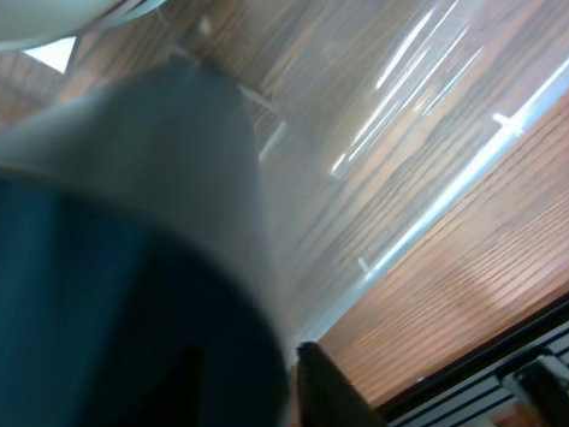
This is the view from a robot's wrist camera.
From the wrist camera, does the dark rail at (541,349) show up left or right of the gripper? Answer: right
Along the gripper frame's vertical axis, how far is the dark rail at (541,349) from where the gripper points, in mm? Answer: 156 down
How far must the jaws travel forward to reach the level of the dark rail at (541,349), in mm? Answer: 159
